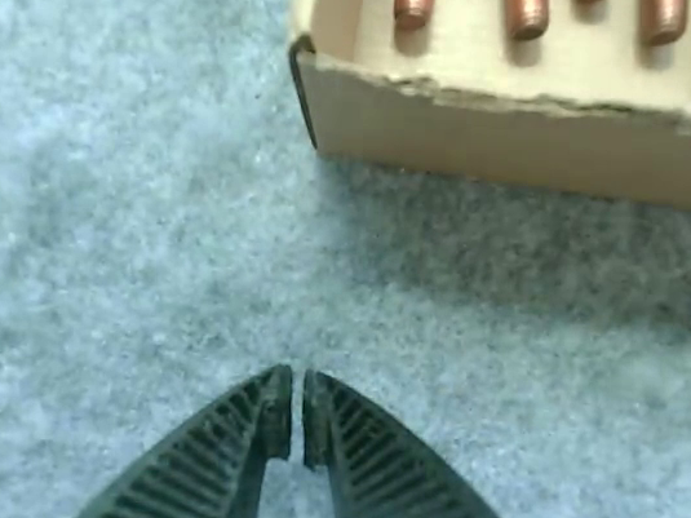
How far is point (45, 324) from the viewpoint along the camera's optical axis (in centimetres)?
14.3

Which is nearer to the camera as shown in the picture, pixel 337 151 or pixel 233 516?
pixel 233 516

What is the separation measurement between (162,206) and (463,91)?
0.275 feet

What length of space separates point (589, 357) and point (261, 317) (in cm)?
7.9

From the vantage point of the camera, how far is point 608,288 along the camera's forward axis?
0.14 m

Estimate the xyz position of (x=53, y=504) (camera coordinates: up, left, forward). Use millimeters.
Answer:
(-58, 69, 136)

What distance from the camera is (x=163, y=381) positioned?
0.459ft

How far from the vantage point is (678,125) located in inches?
3.82

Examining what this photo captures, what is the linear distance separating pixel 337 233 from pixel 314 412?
0.05 m

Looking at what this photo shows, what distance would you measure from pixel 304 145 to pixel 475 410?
0.08 m

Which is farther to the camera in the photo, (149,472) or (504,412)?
(504,412)

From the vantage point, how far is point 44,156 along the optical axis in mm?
151

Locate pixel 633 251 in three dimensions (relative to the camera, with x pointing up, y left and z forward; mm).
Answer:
(2, -70, 143)

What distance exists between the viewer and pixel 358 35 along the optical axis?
0.15 meters

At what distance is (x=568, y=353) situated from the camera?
139 millimetres

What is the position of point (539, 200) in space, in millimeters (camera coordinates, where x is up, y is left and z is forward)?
(14, -48, 146)

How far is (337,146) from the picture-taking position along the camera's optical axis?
0.462ft

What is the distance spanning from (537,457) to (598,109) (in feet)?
0.26

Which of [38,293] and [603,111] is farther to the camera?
[38,293]

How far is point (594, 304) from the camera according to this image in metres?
0.14

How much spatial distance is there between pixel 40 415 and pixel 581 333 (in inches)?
5.18
